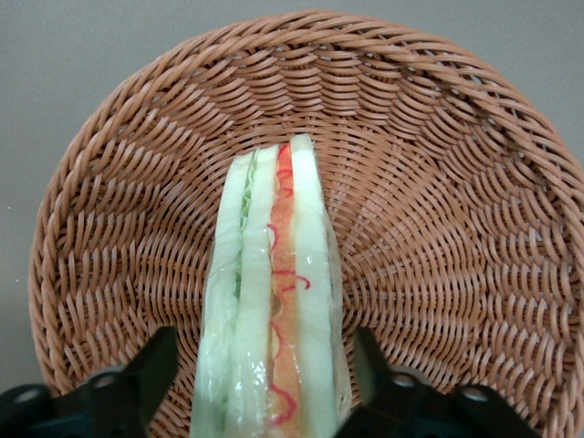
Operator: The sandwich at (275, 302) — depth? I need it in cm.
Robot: 13.5 cm
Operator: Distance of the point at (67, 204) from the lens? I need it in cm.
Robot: 18.2 cm
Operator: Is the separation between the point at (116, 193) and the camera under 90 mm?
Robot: no
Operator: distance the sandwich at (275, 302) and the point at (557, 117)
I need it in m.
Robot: 0.207 m
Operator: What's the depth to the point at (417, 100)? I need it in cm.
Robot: 17.9 cm
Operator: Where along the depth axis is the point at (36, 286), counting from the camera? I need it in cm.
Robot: 18.8 cm
